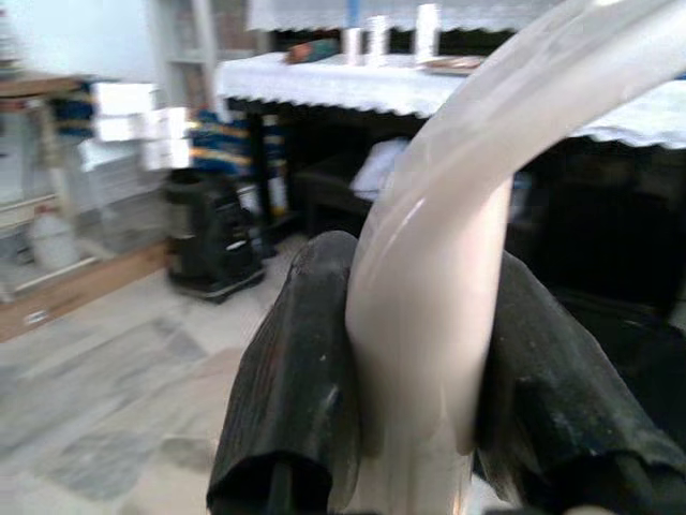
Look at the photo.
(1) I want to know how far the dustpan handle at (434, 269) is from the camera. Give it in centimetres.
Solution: Around 5.7 centimetres.
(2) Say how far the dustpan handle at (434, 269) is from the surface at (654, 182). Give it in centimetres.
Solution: Around 107.7 centimetres.
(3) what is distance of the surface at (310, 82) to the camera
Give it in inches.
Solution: Around 43.8 inches.
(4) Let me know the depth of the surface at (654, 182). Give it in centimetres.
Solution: Around 90.9 centimetres.
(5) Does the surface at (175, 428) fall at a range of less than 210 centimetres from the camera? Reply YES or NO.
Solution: YES.
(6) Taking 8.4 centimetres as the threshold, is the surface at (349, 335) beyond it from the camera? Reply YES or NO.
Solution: NO.
